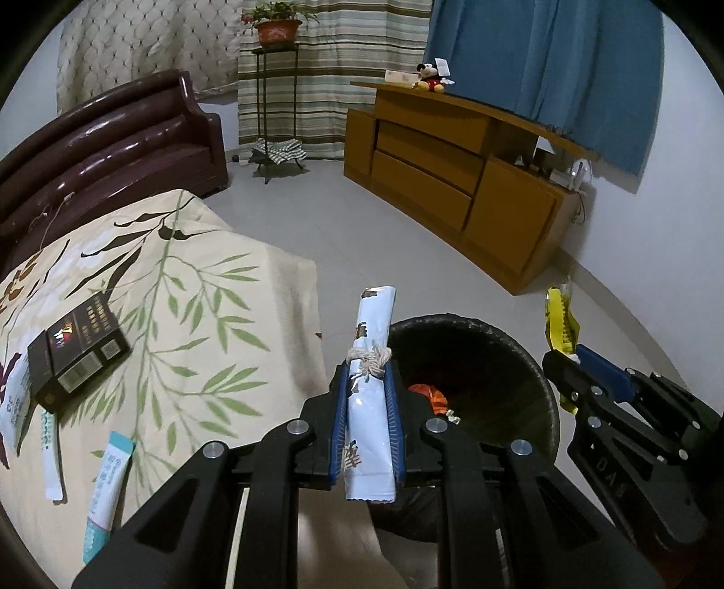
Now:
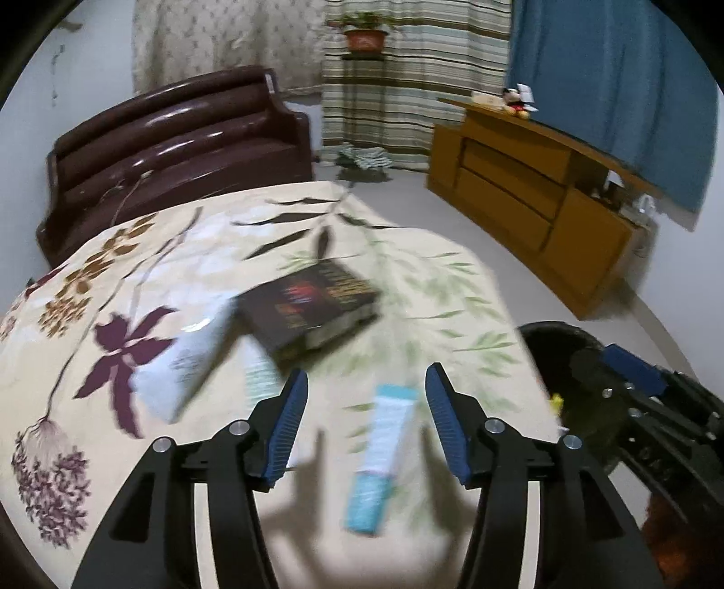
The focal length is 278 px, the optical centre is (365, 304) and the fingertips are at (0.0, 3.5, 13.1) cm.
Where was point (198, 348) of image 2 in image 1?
[15, 393]
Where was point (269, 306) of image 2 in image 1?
[42, 352]
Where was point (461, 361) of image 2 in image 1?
[185, 410]
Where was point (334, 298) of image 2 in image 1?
[83, 338]
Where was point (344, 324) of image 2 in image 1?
[96, 365]
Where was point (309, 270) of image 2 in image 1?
[81, 308]
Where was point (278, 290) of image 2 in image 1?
[54, 333]
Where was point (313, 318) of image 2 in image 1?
[61, 364]
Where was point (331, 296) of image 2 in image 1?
[83, 336]
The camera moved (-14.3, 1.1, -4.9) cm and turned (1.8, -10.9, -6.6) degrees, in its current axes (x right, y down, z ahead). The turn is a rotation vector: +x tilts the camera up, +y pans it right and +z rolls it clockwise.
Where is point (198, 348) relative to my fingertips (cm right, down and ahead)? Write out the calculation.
Same point in image 1: (15, 393)
Lens distortion: too large to triangulate
Depth ≈ 15.7 cm
Right of the camera ≈ -11.0 cm
Down from the camera ≈ 2.9 cm
From the fingertips = (right, down, depth) - fingertips = (-11.0, 2.9, 15.7) - (0.0, 3.5, 13.1) = (-11.0, -0.6, 2.6) cm
Between the fingers? no
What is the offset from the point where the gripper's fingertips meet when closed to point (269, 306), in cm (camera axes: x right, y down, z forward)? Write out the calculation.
Same point in image 1: (42, 352)
Lens distortion: too large to triangulate
Depth ≈ 17.0 cm
Right of the camera ≈ -6.2 cm
Down from the camera ≈ 0.2 cm
From the fingertips = (right, down, depth) - fingertips = (-6.2, 0.2, 17.0) - (0.0, 3.5, 13.1) = (-6.2, -3.3, 3.9) cm
Between the fingers? no
